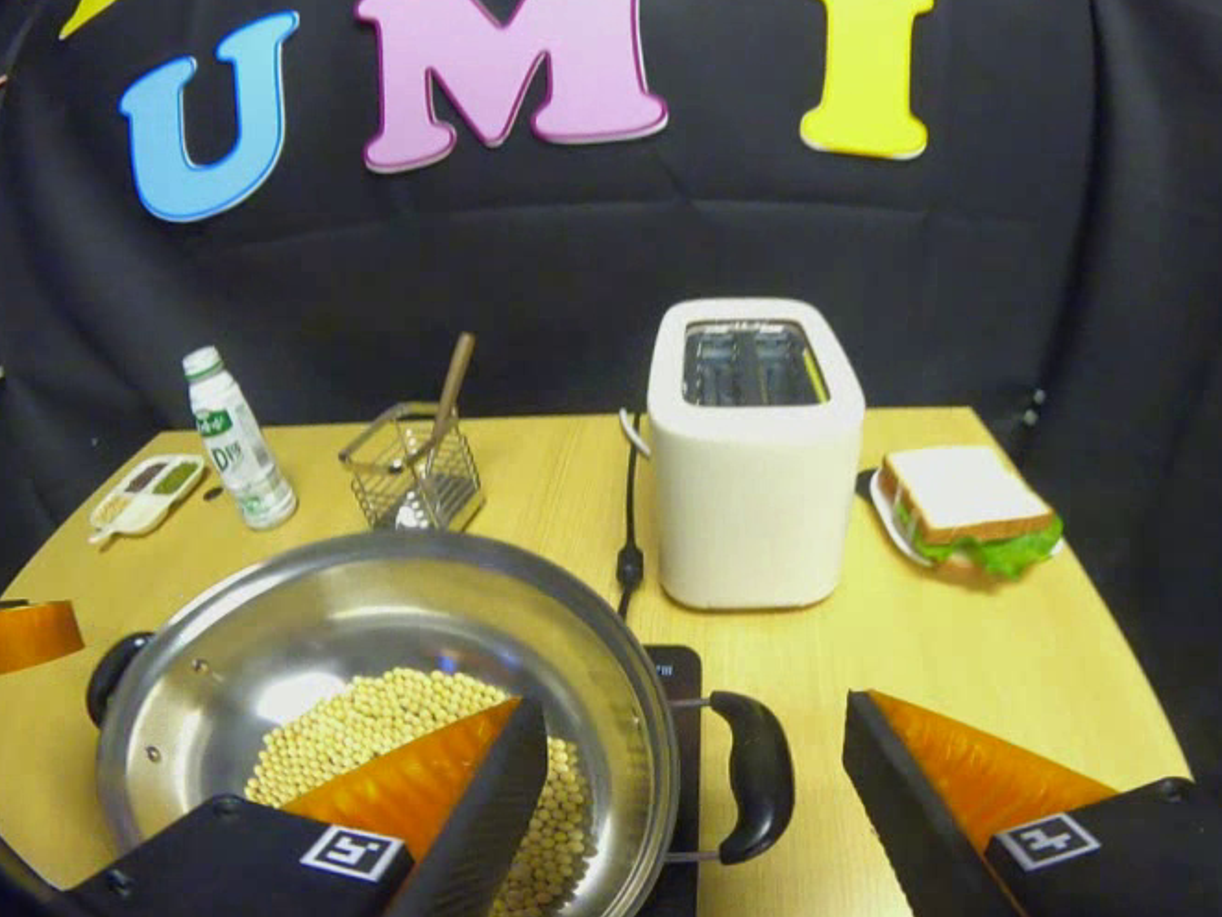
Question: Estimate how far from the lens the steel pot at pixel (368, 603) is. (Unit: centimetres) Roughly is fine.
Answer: About 25 centimetres.

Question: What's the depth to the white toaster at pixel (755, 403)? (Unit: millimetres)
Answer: Looks like 317 millimetres.

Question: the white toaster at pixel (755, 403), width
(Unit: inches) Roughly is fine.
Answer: That'd be about 4 inches.

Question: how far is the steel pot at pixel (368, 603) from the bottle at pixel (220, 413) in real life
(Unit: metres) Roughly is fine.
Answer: Approximately 0.34 metres.

